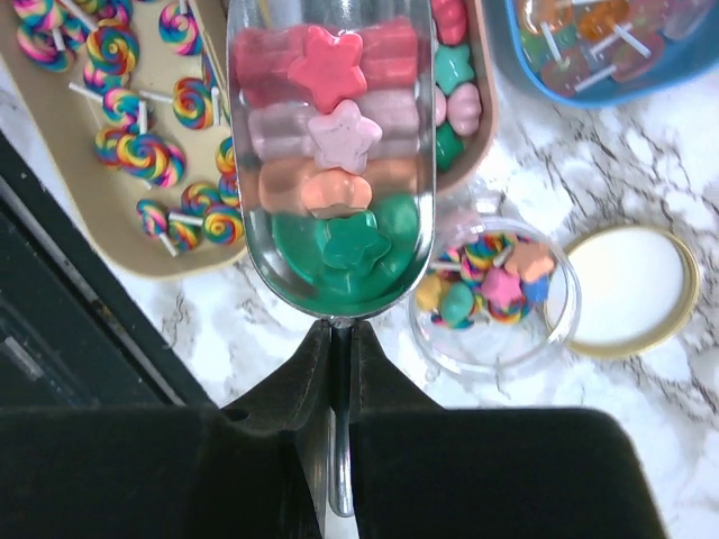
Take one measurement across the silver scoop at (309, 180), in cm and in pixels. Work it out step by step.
Real span ~ 5.5 cm
Opposite edges: (238, 180), (434, 180)
Span in pixels = 434 - 238 = 196 px
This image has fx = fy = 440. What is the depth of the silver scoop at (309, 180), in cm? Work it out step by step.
Distance from the camera = focal length * real span / span in pixels = 440 * 5.5 / 196 = 12.3 cm
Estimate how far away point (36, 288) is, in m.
0.30
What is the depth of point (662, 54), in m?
0.20
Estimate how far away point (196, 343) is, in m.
0.31
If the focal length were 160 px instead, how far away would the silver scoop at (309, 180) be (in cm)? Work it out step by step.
Distance from the camera = focal length * real span / span in pixels = 160 * 5.5 / 196 = 4.5 cm
